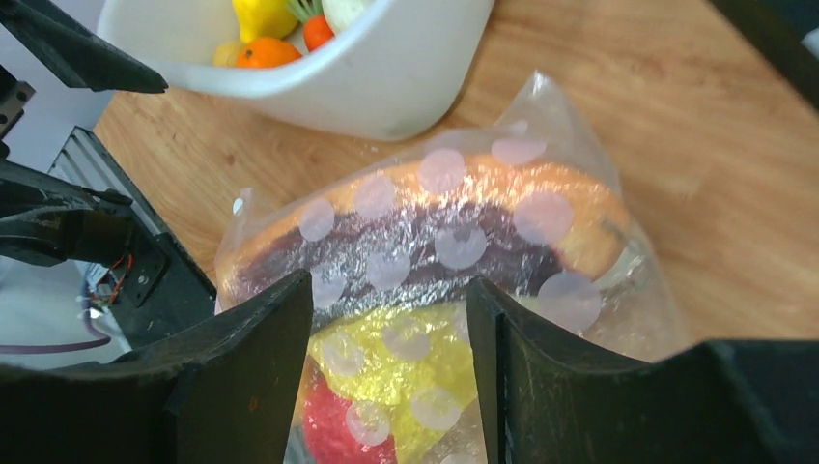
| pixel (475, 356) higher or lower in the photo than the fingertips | lower |
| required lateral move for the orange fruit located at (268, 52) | left |
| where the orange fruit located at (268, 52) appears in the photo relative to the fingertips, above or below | above |
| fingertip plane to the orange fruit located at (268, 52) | 29.1 centimeters |
